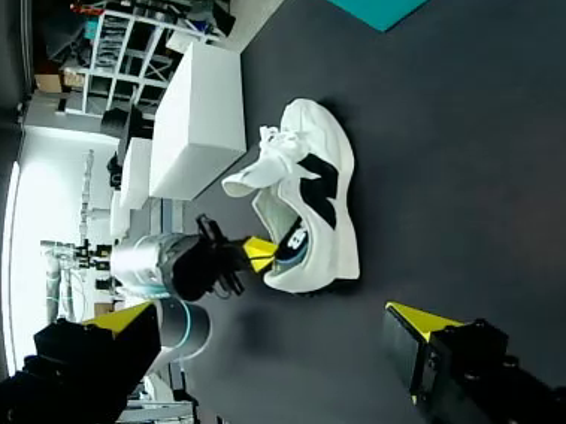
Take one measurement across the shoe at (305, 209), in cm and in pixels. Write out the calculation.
Actual size ≈ 23.1 cm
Edges: (270, 129), (336, 278)
Size in pixels = sqrt((336 - 270)^2 + (278 - 129)^2) = 163 px
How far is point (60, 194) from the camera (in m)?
4.015
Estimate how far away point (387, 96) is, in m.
0.384
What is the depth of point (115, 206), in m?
2.541
